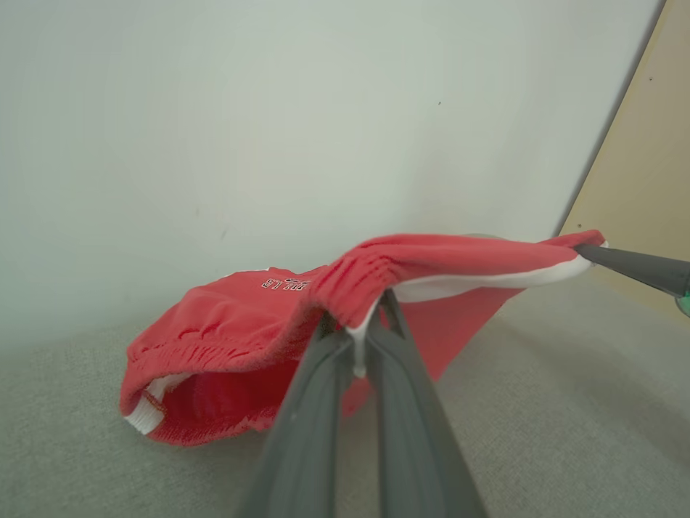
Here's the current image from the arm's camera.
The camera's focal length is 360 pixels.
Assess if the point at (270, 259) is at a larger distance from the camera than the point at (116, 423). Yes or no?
Yes
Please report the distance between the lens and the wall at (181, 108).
Roughly 0.381 m
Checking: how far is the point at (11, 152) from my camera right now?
Roughly 0.310 m
